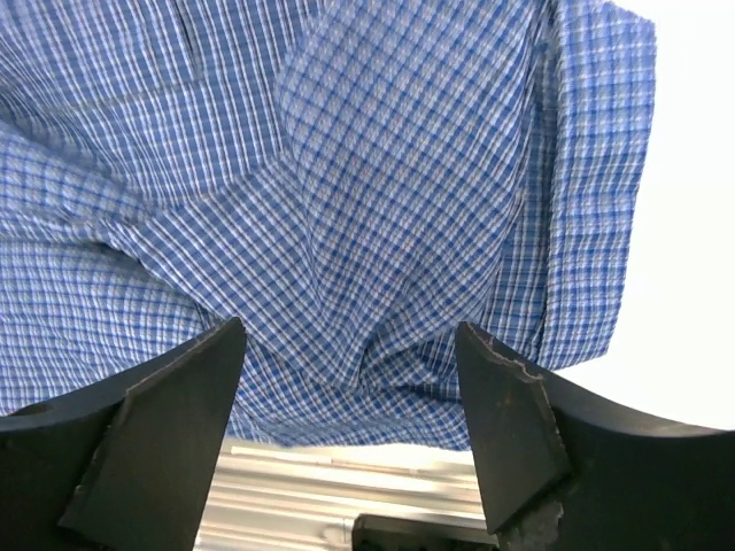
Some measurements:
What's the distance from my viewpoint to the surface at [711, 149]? Approximately 0.211 meters.
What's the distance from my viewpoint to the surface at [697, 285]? Approximately 0.229 meters.
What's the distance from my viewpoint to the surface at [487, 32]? Approximately 0.183 meters.
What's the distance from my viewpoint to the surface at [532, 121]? Approximately 0.202 meters.
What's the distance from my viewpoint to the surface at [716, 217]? Approximately 0.219 meters.
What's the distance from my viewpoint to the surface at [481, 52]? Approximately 0.185 meters.
